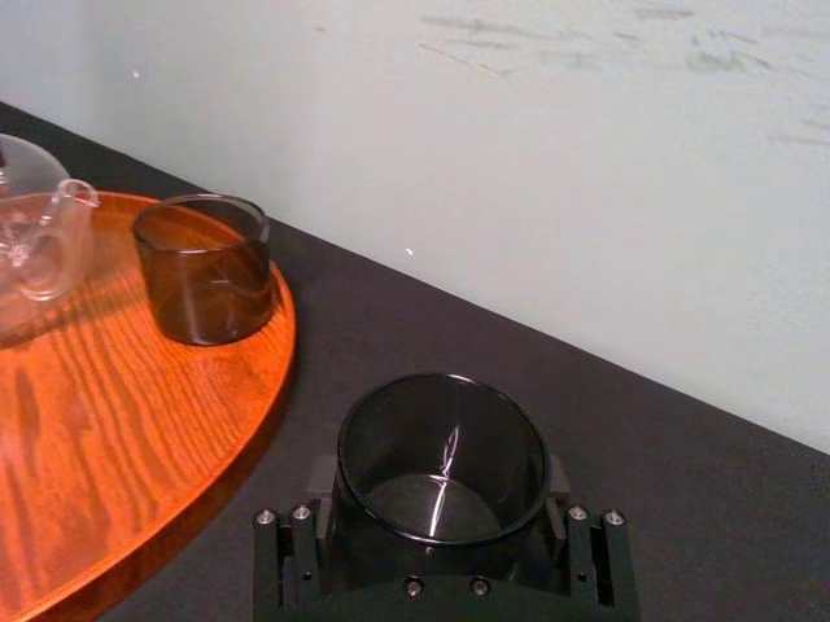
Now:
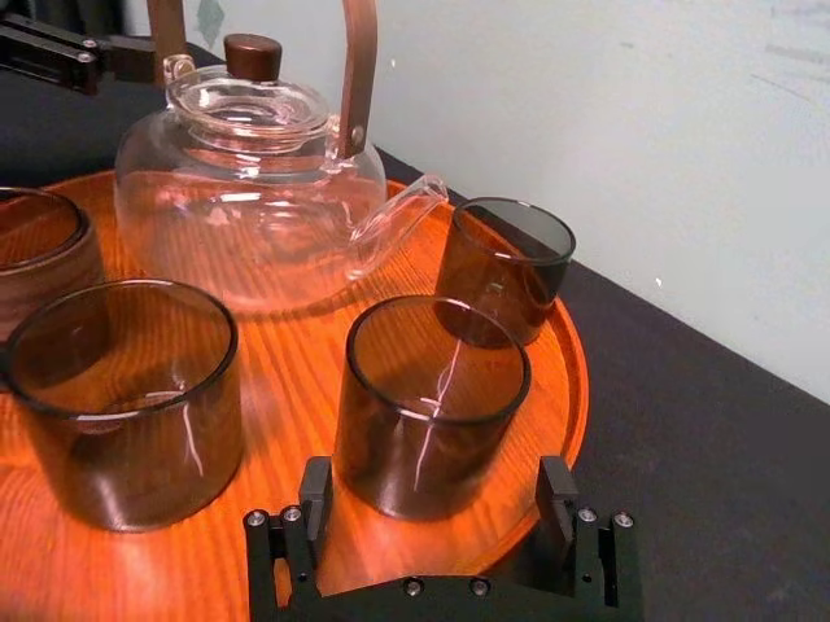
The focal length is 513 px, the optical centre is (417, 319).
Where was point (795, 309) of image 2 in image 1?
[513, 255]
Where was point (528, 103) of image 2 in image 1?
[259, 97]
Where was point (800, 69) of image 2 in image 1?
[452, 35]
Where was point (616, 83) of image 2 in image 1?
[322, 67]
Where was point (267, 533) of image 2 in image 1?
on the gripper
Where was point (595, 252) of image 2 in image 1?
[349, 231]
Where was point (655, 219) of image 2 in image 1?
[389, 193]
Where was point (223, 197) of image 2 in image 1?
out of view
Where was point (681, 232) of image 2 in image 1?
[411, 201]
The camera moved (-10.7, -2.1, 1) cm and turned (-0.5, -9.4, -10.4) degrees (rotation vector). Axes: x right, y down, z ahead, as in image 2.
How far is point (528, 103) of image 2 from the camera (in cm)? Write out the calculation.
In image 1: (259, 97)
Lens distortion: small
Corrected for the turn = (259, 97) rotated by (0.5, 9.4, 10.4) degrees = (388, 82)
Disparity in x = 388 − 528 = -140 px
Pixels from centre = 388 − 417 = -29 px
Depth = (focal length × move right − pixels from centre × move ahead) ÷ disparity = (513 × (-10.7) − (-29) × 1) ÷ (-140) = (-5489.1 − (-29)) ÷ (-140) = -5460.1 ÷ (-140) = 39.0 cm
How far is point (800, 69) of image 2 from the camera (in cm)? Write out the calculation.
In image 1: (452, 35)
Lens distortion: small
Corrected for the turn = (452, 35) rotated by (0.5, 9.4, 10.4) degrees = (592, 39)
Disparity in x = 592 − 800 = -208 px
Pixels from centre = 592 − 417 = 175 px
Depth = (focal length × move right − pixels from centre × move ahead) ÷ disparity = (513 × (-10.7) − 175 × 1) ÷ (-208) = (-5489.1 − 175) ÷ (-208) = -5664.1 ÷ (-208) = 27.2 cm
